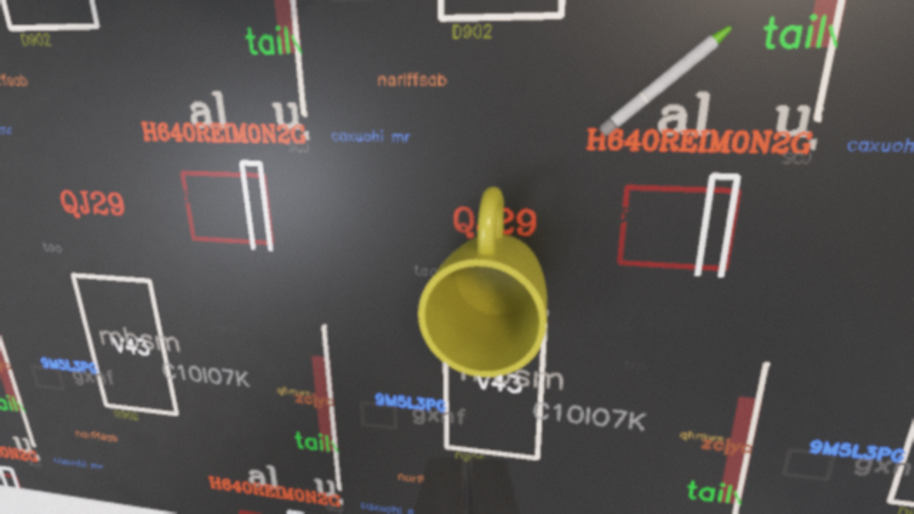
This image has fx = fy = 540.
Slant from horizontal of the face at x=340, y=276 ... 0 degrees
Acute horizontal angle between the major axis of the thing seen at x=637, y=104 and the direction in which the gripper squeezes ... 42 degrees
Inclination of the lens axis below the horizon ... 68 degrees
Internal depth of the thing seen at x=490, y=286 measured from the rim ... 7 cm
